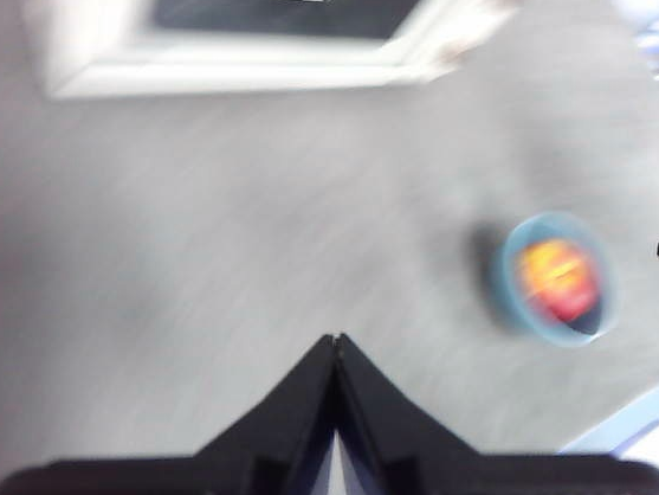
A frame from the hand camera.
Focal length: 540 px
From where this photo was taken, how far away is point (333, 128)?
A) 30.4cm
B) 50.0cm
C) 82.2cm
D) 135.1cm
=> B
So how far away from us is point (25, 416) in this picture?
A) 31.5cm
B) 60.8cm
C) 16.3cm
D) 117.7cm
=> A
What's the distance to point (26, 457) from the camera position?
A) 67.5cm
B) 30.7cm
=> B
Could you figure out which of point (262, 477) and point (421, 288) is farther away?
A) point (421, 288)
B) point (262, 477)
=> A
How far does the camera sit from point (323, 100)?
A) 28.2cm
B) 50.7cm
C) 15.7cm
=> B
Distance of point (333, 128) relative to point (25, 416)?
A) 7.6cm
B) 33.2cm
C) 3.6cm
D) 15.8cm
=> B
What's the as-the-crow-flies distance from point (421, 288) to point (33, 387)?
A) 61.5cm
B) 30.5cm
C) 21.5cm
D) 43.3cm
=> B
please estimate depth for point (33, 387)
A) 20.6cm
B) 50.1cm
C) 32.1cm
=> C
